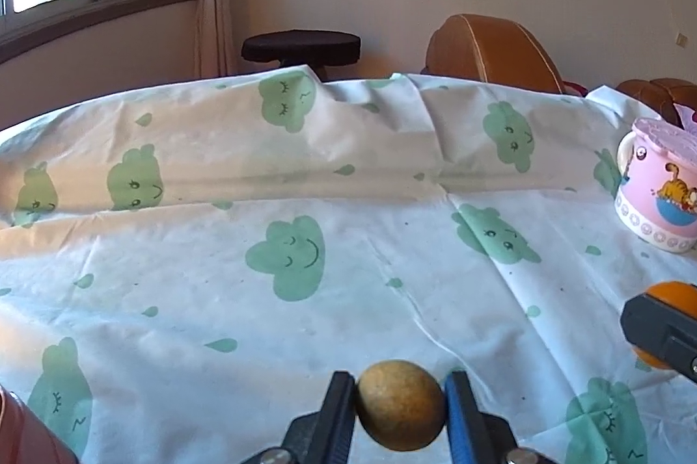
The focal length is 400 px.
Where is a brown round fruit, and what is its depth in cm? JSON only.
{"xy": [401, 409], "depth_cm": 10.4}
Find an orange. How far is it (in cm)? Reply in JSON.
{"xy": [686, 297], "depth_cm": 11.9}
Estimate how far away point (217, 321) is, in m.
0.170
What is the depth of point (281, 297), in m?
0.187
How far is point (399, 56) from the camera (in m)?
2.058
